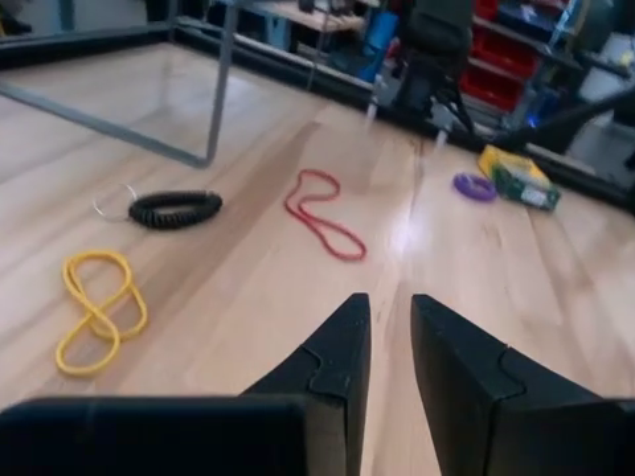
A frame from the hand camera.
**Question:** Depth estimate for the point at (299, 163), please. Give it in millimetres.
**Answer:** 418 millimetres

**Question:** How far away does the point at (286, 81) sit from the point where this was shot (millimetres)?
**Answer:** 626 millimetres

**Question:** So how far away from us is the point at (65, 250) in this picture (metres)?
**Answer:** 0.243 metres

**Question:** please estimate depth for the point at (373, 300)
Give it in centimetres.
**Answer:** 27.5 centimetres

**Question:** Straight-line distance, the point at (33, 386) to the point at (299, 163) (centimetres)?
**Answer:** 29.1 centimetres

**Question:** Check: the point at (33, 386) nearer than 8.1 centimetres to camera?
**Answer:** no

